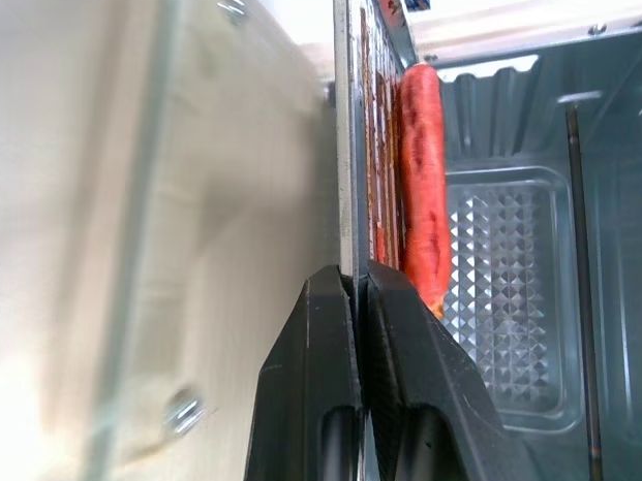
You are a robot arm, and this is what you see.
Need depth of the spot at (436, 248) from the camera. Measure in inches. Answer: 5.1 in
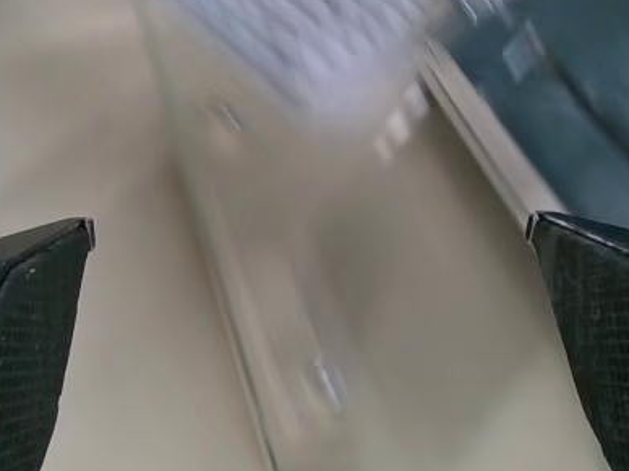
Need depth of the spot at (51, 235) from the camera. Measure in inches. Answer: 3.4 in
